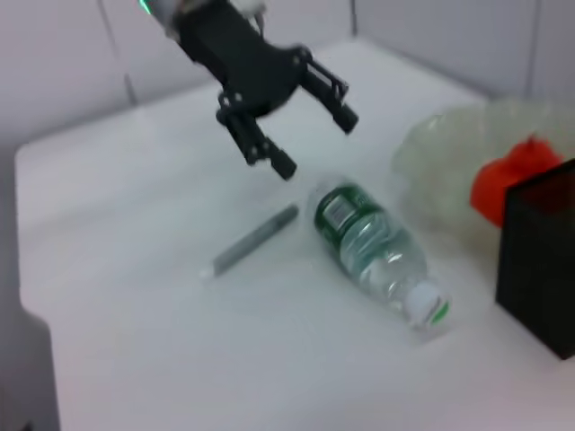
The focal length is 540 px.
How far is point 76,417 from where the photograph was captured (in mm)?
412

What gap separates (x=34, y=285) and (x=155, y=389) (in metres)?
0.211

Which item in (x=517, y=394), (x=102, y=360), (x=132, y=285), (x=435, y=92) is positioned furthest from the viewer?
(x=435, y=92)

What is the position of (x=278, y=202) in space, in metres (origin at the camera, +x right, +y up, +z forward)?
(-0.017, 0.016, 0.602)

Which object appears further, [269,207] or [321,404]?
[269,207]

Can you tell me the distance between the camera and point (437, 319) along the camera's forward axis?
16.13 inches

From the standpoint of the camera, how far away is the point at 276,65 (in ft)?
1.417

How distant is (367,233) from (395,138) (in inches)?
10.16

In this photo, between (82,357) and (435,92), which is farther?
(435,92)

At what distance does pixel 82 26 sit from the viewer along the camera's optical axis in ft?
2.636

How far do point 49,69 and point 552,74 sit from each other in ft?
2.241

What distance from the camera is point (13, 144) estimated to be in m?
0.839

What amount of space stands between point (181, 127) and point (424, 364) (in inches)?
20.85

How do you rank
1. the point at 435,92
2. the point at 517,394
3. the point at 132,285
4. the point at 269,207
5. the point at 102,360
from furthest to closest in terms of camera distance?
the point at 435,92
the point at 269,207
the point at 132,285
the point at 102,360
the point at 517,394

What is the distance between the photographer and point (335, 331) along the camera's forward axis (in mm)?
441

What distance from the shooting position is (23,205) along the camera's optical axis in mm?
686

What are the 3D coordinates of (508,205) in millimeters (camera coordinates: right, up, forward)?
(145, 8, 372)

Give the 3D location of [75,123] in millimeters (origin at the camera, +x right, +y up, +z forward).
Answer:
(-344, 147, 865)

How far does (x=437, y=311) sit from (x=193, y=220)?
29.9 centimetres

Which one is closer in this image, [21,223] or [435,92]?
[21,223]

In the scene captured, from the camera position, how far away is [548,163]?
474mm

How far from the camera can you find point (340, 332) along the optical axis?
0.439 metres

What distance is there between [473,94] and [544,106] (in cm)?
17.2
